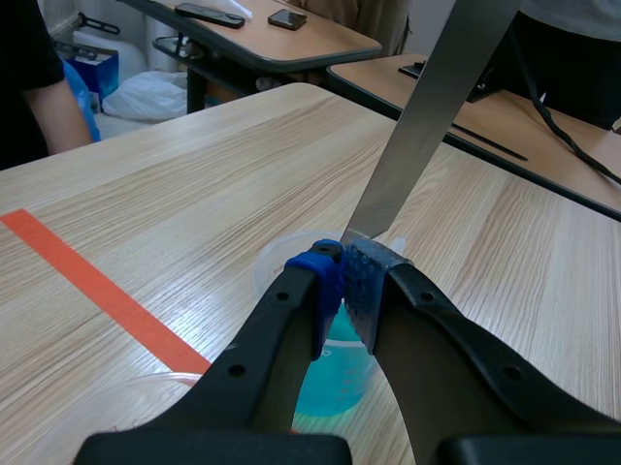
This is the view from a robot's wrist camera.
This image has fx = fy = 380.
(1) Which is nearer in depth, the surface at (8, 257) or the surface at (581, 347)? Reply in plain English.
Solution: The surface at (8, 257).
(2) Which is nearer in depth, the surface at (394, 366) or the surface at (583, 37)? Reply in plain English.
Solution: The surface at (394, 366).
(3) Which is nearer in depth, the surface at (397, 348) or the surface at (122, 290)? Reply in plain English.
Solution: The surface at (397, 348).
(4) How much is the distance from the surface at (394, 366) to the surface at (8, 257)? Reply in plain English.
Solution: Approximately 31.9 centimetres.
(5) Could you estimate how far the surface at (73, 52) is from the camera? Reply in plain English.
Solution: The surface at (73, 52) sits about 185.3 centimetres away.
(6) Measure the straight-line distance from the surface at (397, 348) to the surface at (581, 347). Reply in plain English.
Solution: 34.1 centimetres
